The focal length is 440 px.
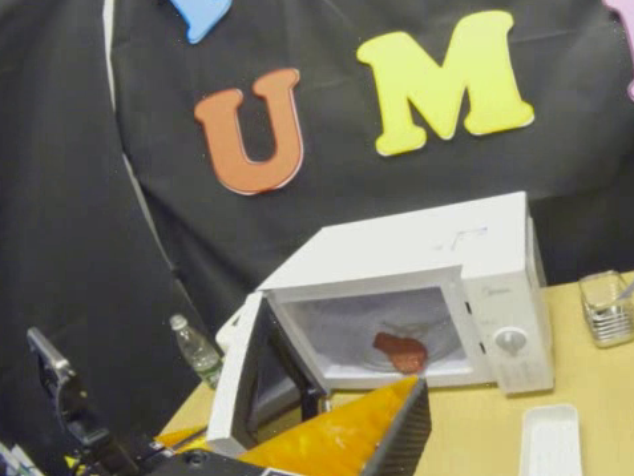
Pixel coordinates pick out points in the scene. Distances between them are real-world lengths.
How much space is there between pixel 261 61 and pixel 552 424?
104.4 cm

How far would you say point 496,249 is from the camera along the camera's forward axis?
0.51 m

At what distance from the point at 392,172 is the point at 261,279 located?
495 millimetres

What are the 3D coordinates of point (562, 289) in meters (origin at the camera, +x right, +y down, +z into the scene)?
(0.498, 0.128, 0.765)

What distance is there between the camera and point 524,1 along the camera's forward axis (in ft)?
2.36

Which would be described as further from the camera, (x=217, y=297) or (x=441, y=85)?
(x=217, y=297)

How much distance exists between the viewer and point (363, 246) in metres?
0.70

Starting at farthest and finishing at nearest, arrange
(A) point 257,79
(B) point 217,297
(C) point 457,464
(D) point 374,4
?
(B) point 217,297 → (A) point 257,79 → (D) point 374,4 → (C) point 457,464

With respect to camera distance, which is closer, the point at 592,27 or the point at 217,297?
the point at 592,27

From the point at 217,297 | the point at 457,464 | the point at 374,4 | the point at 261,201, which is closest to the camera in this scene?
the point at 457,464

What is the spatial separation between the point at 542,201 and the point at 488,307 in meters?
0.49

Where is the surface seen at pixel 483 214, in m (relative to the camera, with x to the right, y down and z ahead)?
(0.267, -0.043, 0.648)

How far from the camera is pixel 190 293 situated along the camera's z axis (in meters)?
1.33

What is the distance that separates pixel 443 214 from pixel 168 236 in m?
0.90

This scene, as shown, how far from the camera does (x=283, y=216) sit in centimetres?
110.7

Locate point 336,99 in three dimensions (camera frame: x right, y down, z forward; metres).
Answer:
(0.027, -0.365, 0.971)

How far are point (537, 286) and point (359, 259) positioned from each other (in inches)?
10.70

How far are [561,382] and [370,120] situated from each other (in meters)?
0.75

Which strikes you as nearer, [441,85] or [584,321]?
[584,321]

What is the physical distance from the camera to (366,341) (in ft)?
2.52

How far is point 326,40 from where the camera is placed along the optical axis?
93.5cm

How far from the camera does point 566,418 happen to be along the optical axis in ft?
1.40

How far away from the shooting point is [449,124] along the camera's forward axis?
0.88m
